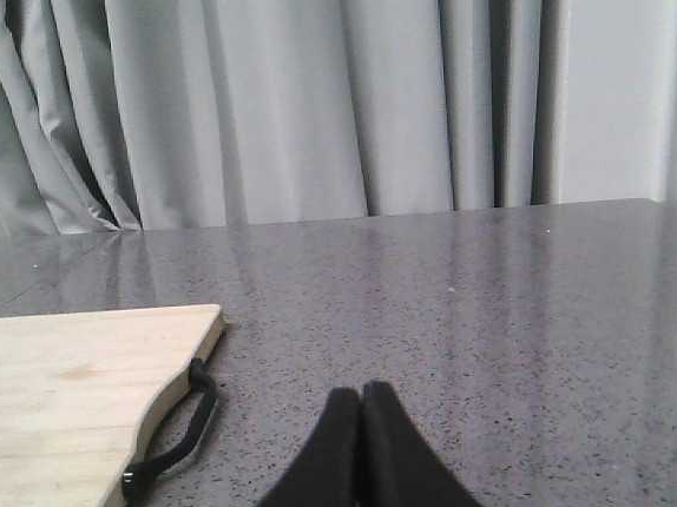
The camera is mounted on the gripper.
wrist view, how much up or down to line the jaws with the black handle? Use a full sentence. Relative to where the jaws point in the wrist view, the black handle is 0.105m down.
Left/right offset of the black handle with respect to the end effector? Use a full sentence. Taken left-right from the claw, the black handle is located 0.099m to the left.
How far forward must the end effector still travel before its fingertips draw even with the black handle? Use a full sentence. In the gripper's forward direction, the gap from the tips to the black handle measures 0.112m.
